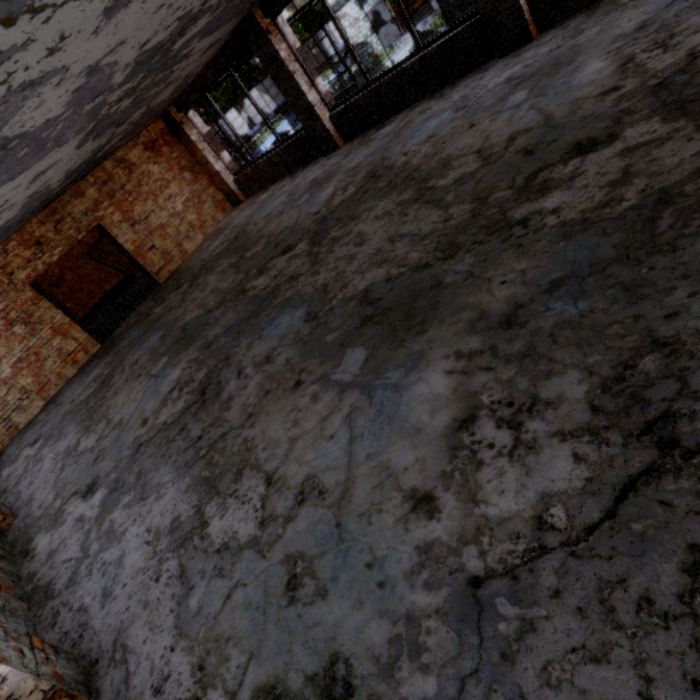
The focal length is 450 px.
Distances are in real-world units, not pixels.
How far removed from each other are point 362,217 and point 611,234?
3682mm

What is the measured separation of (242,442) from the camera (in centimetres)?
397

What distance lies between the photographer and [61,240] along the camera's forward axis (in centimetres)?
1087

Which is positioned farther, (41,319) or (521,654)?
(41,319)

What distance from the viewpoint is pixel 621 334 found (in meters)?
2.54

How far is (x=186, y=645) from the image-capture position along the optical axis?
106 inches

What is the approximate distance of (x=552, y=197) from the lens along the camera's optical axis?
388 cm

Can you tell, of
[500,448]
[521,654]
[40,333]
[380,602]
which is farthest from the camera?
[40,333]

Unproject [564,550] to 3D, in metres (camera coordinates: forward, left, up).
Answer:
(1.94, -0.88, -0.83)

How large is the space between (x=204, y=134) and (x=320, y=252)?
9233mm

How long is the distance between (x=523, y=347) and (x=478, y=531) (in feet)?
3.96

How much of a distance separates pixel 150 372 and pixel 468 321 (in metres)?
5.64

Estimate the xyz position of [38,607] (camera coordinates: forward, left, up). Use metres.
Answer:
(3.99, 2.94, -2.43)

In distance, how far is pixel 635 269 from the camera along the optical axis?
2815 millimetres

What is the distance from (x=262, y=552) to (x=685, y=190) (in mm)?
3557

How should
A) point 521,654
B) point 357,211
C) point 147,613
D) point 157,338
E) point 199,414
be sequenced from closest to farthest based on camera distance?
point 521,654, point 147,613, point 199,414, point 357,211, point 157,338

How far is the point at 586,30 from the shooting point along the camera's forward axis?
6.26 meters

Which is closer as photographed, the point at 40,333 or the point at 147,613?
the point at 147,613

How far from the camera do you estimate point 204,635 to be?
266 centimetres

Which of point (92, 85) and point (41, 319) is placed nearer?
point (92, 85)

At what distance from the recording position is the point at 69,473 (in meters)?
6.03

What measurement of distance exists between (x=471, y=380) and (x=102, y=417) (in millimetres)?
6336

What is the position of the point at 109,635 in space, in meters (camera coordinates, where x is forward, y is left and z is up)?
(3.16, 1.78, -2.11)
